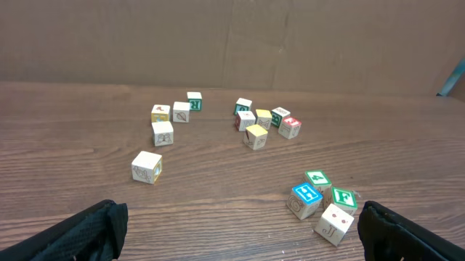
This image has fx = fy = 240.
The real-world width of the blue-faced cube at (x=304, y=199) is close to 4 centimeters.
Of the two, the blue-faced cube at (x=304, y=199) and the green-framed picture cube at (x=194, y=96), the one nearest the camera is the blue-faced cube.
